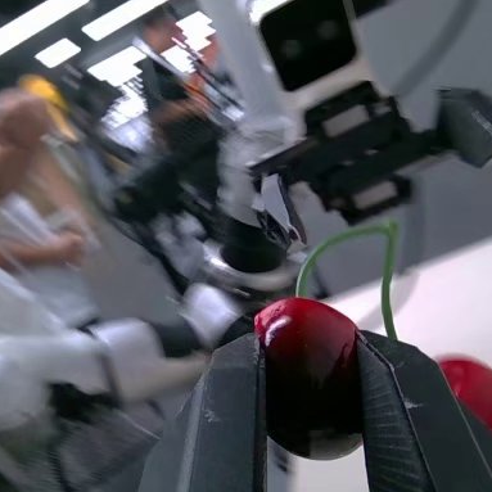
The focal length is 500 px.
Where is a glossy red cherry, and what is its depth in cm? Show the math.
Location: (307, 338)
Edges: (305, 299), (311, 458)
Size in the image = sqrt((311 - 305)**2 + (458 - 299)**2) = 159 px
Actual size ~ 3.0 cm
Depth = focal length * actual size / size in the image = 500 * 3.0 / 159 = 9.4 cm
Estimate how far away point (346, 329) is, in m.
0.097
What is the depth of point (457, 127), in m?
0.204
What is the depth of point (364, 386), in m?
0.089
